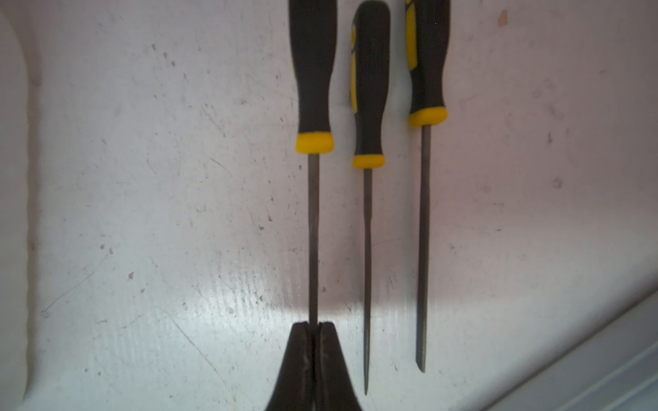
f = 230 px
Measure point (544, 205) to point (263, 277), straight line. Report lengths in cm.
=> 15.0 centimeters
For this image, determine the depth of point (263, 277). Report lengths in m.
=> 0.123 meters
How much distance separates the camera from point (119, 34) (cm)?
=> 11.0 centimeters
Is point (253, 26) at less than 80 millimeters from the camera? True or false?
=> false
